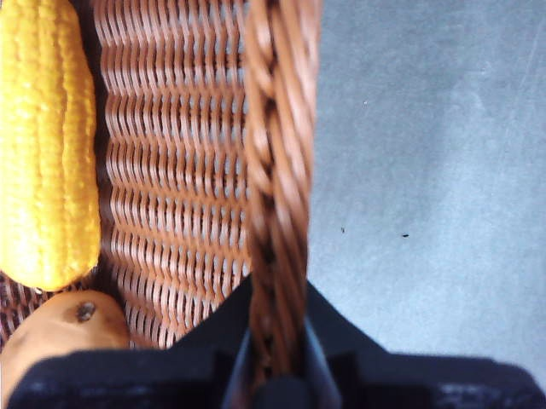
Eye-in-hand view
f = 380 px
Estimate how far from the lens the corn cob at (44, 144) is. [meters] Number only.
0.187
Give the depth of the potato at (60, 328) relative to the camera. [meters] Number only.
0.187
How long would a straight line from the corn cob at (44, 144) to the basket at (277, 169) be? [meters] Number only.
0.153
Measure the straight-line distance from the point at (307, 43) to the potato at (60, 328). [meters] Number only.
0.181
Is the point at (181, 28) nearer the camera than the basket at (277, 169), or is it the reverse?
basket at (277, 169)
